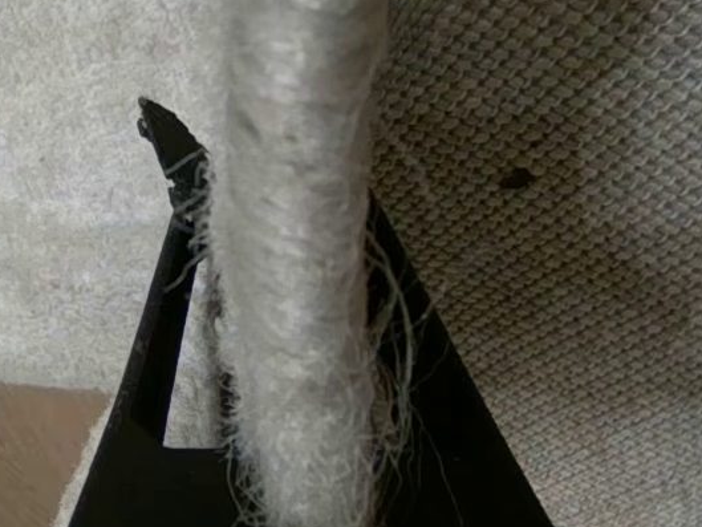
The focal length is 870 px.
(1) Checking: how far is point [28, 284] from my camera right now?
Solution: It's roughly 0.426m from the lens.
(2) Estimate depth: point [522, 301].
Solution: Around 0.156m.
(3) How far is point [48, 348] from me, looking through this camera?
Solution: I'd say 0.454m.
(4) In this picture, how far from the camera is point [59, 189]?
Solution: I'd say 0.376m.
